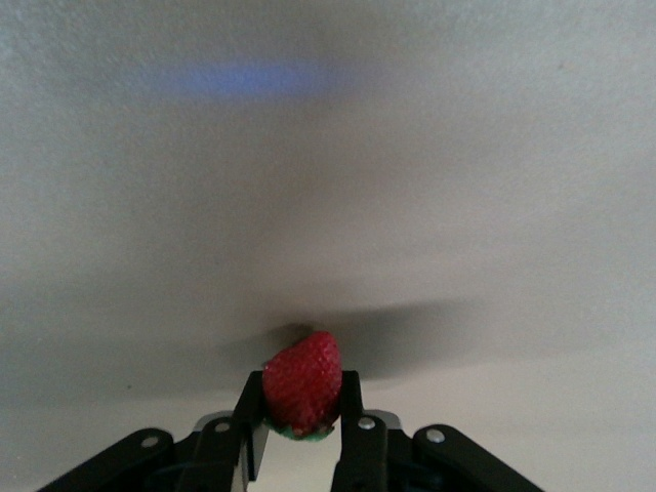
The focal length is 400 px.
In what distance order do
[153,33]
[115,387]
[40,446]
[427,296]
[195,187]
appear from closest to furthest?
[153,33] < [195,187] < [427,296] < [115,387] < [40,446]

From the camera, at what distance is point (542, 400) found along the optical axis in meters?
0.172

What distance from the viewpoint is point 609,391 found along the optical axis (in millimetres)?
169

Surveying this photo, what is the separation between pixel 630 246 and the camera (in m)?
0.127

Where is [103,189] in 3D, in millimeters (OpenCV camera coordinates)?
(-64, -17, 111)

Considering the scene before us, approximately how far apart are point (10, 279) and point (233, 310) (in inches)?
2.83

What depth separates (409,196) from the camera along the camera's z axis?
0.115 m

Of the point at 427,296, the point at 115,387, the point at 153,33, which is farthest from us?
the point at 115,387

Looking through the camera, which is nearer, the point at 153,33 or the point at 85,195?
the point at 153,33

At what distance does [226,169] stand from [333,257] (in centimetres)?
4.2

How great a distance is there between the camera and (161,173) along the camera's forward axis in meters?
0.109

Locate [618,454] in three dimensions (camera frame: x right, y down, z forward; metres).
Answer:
(0.145, 0.104, 0.198)

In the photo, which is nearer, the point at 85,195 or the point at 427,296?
the point at 85,195

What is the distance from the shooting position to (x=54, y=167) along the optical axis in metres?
0.107

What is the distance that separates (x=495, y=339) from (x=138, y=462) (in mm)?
123

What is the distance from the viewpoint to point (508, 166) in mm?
111

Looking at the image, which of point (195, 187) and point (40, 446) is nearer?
point (195, 187)

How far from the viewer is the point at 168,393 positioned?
6.40 inches

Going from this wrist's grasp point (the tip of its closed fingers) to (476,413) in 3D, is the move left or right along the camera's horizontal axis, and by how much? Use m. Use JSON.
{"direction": "right", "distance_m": 0.076}

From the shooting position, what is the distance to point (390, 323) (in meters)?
0.143

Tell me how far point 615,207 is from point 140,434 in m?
0.153

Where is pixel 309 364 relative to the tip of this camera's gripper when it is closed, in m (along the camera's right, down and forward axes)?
(0.004, -0.021, -0.031)

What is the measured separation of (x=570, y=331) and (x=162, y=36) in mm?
163

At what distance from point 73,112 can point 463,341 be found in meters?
0.144

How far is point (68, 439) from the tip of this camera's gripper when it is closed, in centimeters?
11.3

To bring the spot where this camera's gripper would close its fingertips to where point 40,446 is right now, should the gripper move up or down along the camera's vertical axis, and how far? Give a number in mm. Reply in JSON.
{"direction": "down", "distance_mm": 32}

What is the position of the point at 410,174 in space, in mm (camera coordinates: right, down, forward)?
(22, -20, 111)
